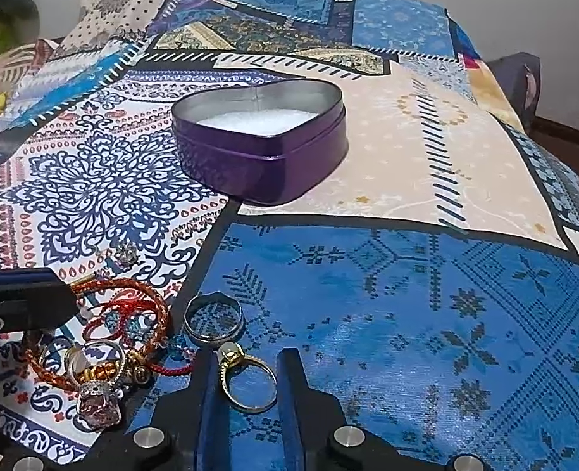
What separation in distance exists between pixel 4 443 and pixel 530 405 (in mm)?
173

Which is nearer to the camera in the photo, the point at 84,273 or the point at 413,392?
the point at 413,392

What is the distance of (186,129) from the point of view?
191 millimetres

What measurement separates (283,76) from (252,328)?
25.3 centimetres

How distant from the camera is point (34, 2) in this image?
1247 mm

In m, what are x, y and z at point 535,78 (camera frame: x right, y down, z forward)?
(0.898, -0.573, 1.126)

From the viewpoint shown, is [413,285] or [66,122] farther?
[66,122]

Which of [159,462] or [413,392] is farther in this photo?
[413,392]

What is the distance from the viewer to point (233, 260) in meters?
0.160

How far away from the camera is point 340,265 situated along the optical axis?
153 millimetres

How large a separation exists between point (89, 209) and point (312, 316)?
138 mm

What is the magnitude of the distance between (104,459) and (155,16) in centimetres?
66.7

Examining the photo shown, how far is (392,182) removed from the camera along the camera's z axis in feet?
0.632

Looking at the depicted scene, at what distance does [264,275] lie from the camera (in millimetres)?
153

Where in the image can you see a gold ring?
(229, 354)

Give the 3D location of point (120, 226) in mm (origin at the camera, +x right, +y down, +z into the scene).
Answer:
(-82, -5, 179)

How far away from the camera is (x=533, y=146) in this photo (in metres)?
0.253

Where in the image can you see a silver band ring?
[213,320]

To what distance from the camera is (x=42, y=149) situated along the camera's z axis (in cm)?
22.5
